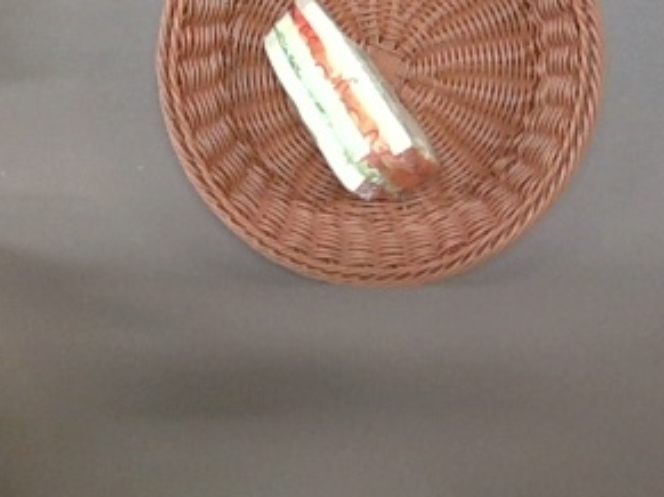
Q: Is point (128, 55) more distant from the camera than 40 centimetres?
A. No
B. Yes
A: B
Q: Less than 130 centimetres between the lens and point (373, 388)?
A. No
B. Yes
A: B
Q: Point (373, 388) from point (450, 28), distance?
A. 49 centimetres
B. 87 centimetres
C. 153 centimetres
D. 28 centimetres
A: D
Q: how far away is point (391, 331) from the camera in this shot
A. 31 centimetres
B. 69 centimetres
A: B
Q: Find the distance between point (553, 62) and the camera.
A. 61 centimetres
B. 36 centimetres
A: A
